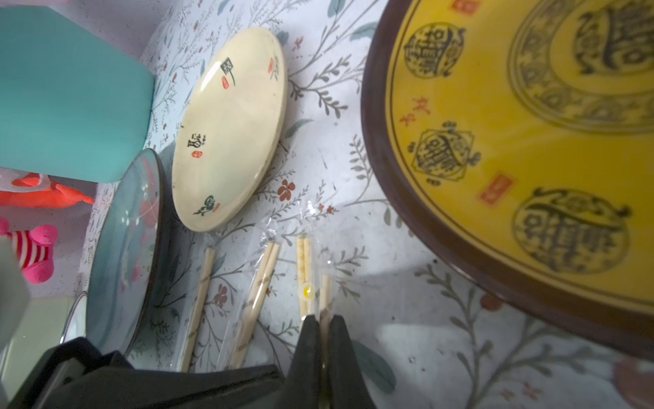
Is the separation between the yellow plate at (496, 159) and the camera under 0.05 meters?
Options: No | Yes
No
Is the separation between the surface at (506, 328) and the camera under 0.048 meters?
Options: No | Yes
No
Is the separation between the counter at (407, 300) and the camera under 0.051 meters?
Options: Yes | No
No
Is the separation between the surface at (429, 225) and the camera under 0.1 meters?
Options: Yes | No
Yes
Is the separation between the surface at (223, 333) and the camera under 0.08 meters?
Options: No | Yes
No
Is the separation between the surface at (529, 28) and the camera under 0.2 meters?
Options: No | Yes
Yes
